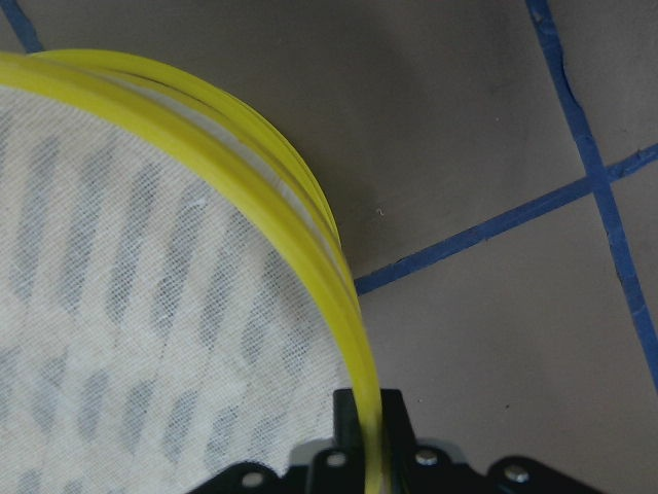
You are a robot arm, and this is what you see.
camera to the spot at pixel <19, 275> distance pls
approx. 155 millimeters
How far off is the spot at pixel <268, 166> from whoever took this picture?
approx. 129 millimeters
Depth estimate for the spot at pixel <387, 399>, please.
approx. 148 millimeters
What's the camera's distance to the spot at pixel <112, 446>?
approx. 176 millimeters
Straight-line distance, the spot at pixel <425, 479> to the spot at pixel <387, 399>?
approx. 42 millimeters
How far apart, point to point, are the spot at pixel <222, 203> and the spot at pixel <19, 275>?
approx. 74 millimeters
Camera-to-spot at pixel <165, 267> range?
approx. 154 millimeters
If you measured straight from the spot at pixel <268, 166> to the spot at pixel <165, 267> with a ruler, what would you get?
approx. 52 millimeters
